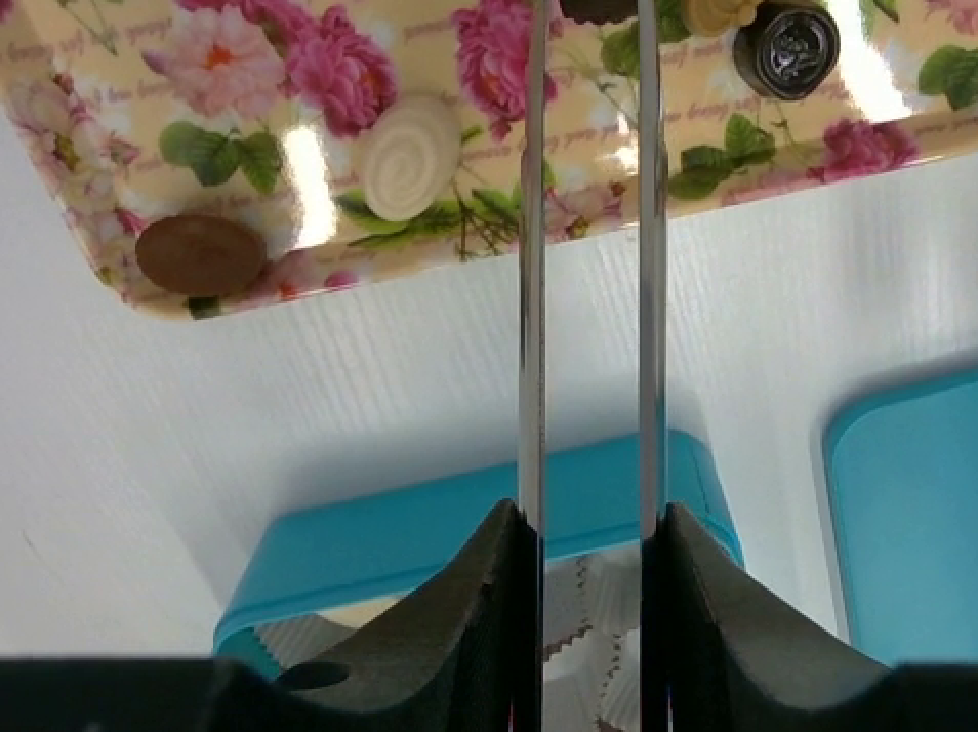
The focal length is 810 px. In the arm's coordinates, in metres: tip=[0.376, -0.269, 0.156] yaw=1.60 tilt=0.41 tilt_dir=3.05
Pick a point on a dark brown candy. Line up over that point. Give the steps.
Dark brown candy: at (199, 255)
Spot straight below the gripper: (573, 291)
Gap right in the image ≈ -0.112 m
Gap up in the image ≈ 0.019 m
Image right, in the arm's axes = (cos(yaw), sin(yaw)) = (cos(1.60), sin(1.60)) = (-0.029, 1.000)
Image up, in the arm's axes = (-sin(yaw), cos(yaw)) = (-1.000, -0.029)
Move = gap right × image right + gap up × image up = -0.112 × (-0.029, 1.000) + 0.019 × (-1.000, -0.029) = (-0.016, -0.113) m
Goal = tip + move = (0.376, -0.269) + (-0.016, -0.113) = (0.360, -0.382) m
Length of the move = √((-0.016)² + (-0.113)²) = 0.114 m
Already lined up (within 0.02 m)? 0.114 ≥ 0.02, so no
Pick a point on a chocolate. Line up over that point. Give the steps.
Chocolate: at (786, 50)
Spot straight below the gripper: (573, 291)
Gap right in the image ≈ 0.060 m
Gap up in the image ≈ 0.075 m
Image right, in the arm's axes = (cos(yaw), sin(yaw)) = (cos(1.60), sin(1.60)) = (-0.029, 1.000)
Image up, in the arm's axes = (-sin(yaw), cos(yaw)) = (-1.000, -0.029)
Move = gap right × image right + gap up × image up = 0.060 × (-0.029, 1.000) + 0.075 × (-1.000, -0.029) = (-0.077, 0.058) m
Goal = tip + move = (0.376, -0.269) + (-0.077, 0.058) = (0.299, -0.211) m
Length of the move = √((-0.077)² + 0.058²) = 0.096 m
Already lined up (within 0.02 m)? 0.096 ≥ 0.02, so no
